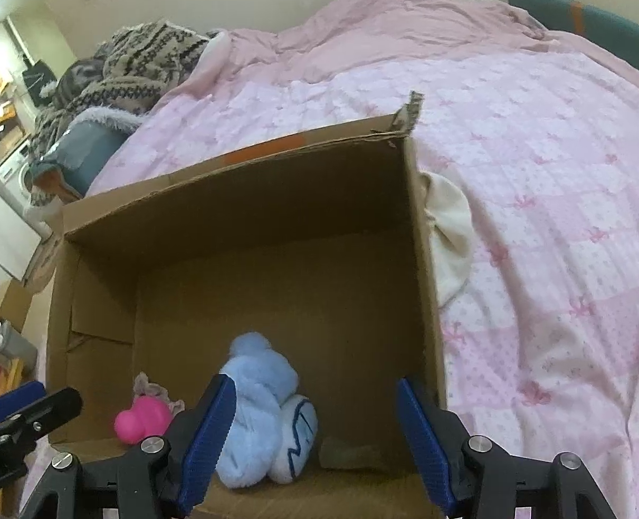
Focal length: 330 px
Range to the point at column 527, row 182 (inches)?
Answer: Somewhere near 11.9 inches.
Please report the distance between the lens and the point at column 73, row 136. Answer in inches.
Answer: 18.2 inches.
Give me the depth of the point at column 559, row 406. Answer in inches.
Answer: 6.6 inches.
From this vantage point, how far off is the point at column 573, row 220 (inches)?
Answer: 10.0 inches from the camera.
Find the distance between the point at column 59, row 375 and the camera. Answer in inches.
Answer: The point at column 59, row 375 sits about 7.5 inches away.
